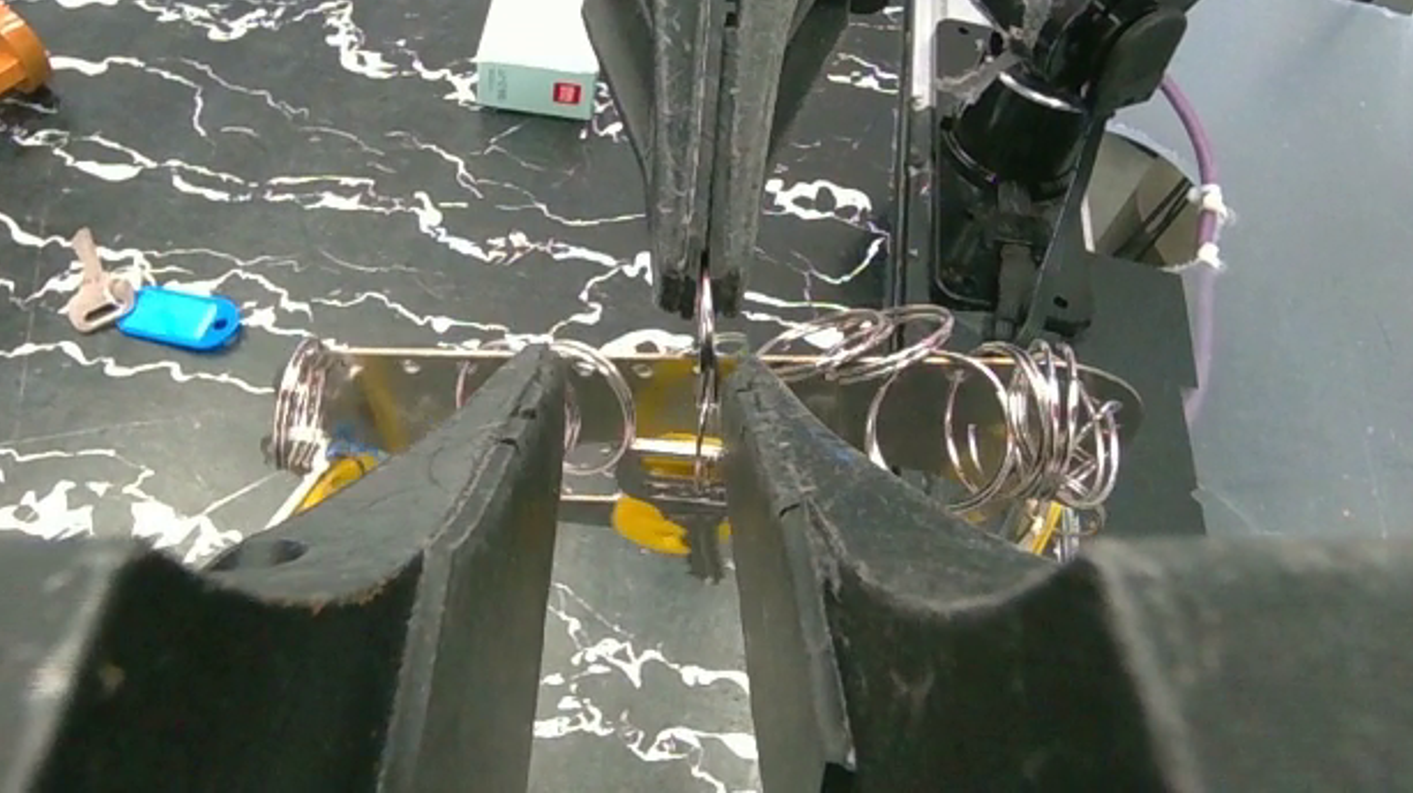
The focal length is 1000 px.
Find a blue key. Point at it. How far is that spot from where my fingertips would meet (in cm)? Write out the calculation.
Where the fingertips would meet: pixel (639, 368), depth ≈ 14.9 cm
Blue key: pixel (174, 319), depth ≈ 37.8 cm
Ahead = object depth - fingertip depth = 37.8 - 14.9 = 22.9 cm
Right of the fingertips ≈ -18.1 cm
Down from the fingertips ≈ 0.9 cm
Total distance = sqrt(ahead^2 + right^2 + down^2) = sqrt(22.9^2 + (-18.1)^2 + 0.9^2) = 29.2 cm
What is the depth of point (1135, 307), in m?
0.44
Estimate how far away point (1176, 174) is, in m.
0.51
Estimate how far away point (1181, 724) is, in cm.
3.0
